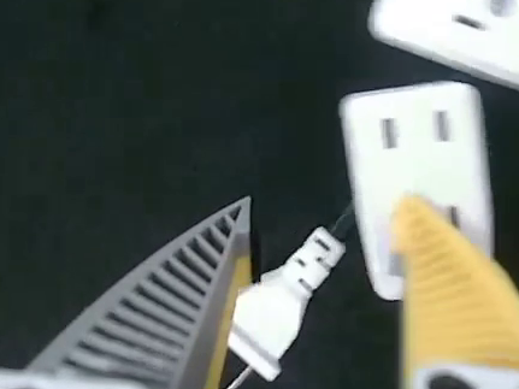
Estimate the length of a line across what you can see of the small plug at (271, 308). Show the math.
True size ≈ 3.9 cm
Endpoints: (244, 361), (314, 230)
Size in pixels = √((314 − 244)² + (361 − 230)²) = 149 px
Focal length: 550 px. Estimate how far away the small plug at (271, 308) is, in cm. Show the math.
Depth = focal length × true size ÷ size in pixels = 550 × 3.9 ÷ 149 = 14.4 cm
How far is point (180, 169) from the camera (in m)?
0.15
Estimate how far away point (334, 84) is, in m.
0.15
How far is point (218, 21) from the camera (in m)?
0.15
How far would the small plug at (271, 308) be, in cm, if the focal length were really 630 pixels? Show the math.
Depth = focal length × true size ÷ size in pixels = 630 × 3.9 ÷ 149 = 16.5 cm
